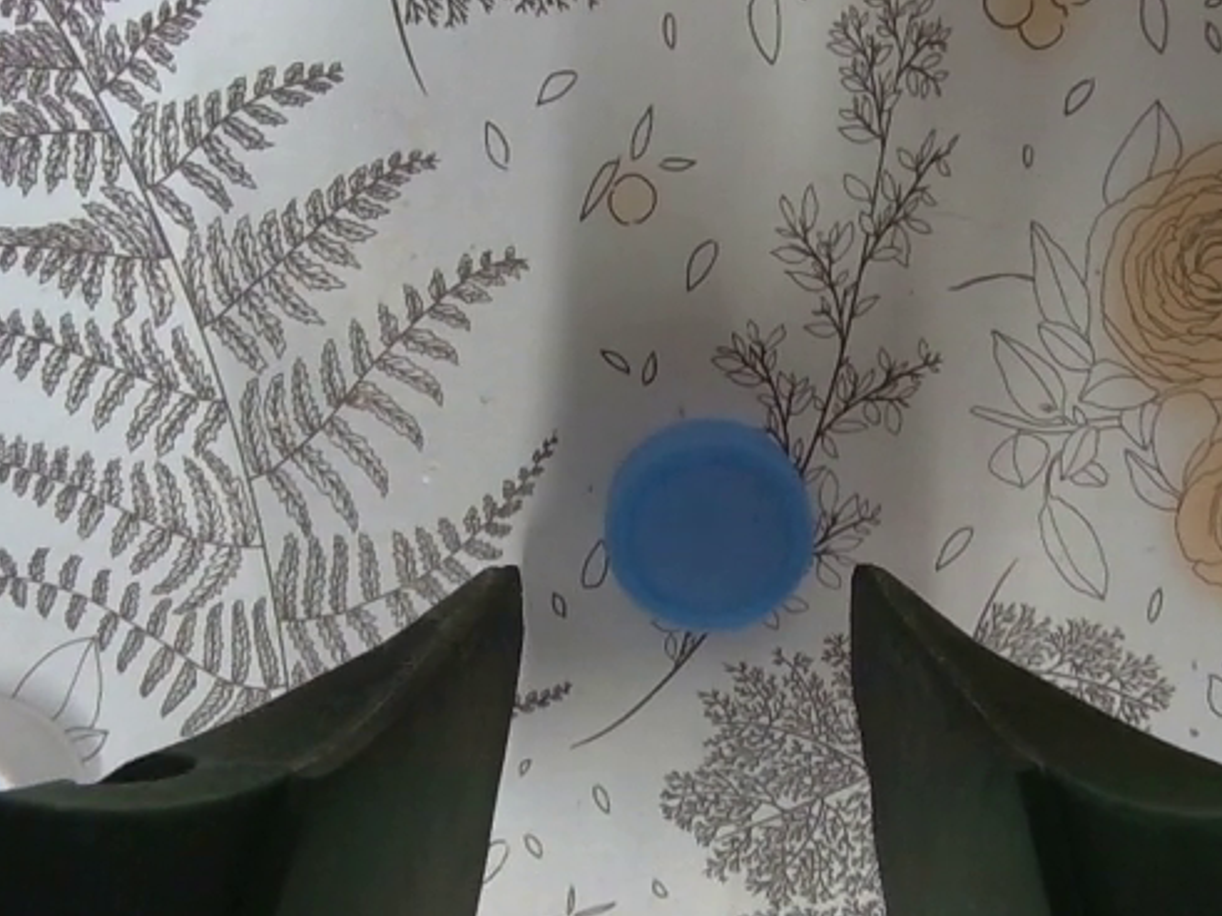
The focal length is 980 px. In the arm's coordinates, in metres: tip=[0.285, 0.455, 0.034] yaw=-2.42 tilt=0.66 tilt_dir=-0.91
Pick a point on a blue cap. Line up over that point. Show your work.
Blue cap: pixel (710, 523)
Going straight down, the gripper lands at: (683, 582)
Gap right in the picture ≈ 0.004 m
Gap up in the picture ≈ 0.010 m
Picture right, in the arm's axes = (cos(yaw), sin(yaw)) = (cos(-2.42), sin(-2.42)) = (-0.751, -0.661)
Picture up, in the arm's axes = (-sin(yaw), cos(yaw)) = (0.661, -0.751)
Move = gap right × picture right + gap up × picture up = 0.004 × (-0.751, -0.661) + 0.010 × (0.661, -0.751) = (0.004, -0.010) m
Goal = tip + move = (0.285, 0.455) + (0.004, -0.010) = (0.289, 0.445) m
Length of the move = √(0.004² + (-0.010)²) = 0.011 m
Lined up to begin with (within 0.02 m)? 0.011 < 0.02, so yes
